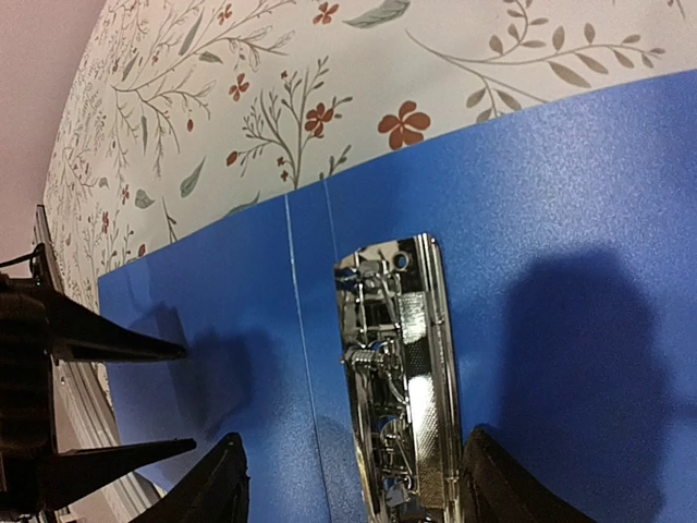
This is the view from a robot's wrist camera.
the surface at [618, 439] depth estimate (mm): 72
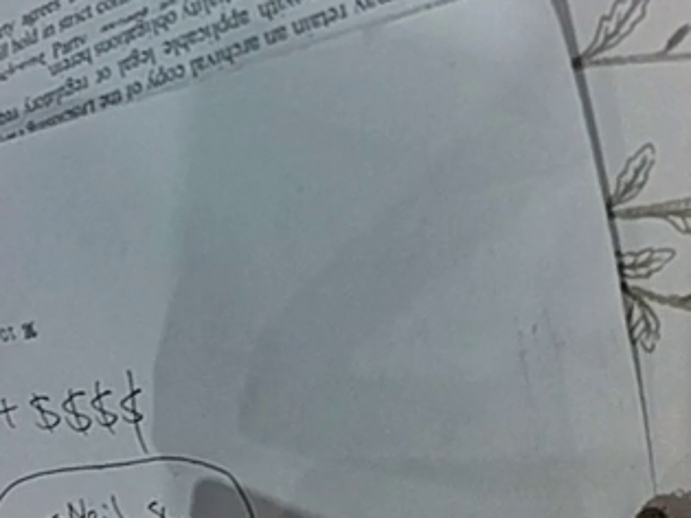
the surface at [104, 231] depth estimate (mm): 115
